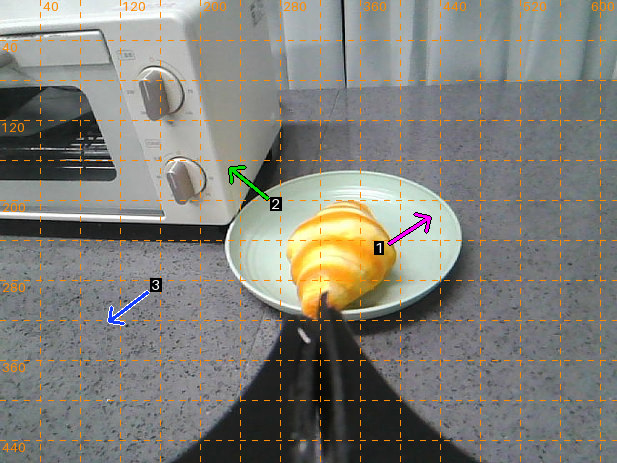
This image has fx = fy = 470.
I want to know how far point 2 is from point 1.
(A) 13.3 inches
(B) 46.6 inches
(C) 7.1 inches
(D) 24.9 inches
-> C
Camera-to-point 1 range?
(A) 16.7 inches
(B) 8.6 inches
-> A
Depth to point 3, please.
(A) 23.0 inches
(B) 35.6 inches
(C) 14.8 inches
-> C
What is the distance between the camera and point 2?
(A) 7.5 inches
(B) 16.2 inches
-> B
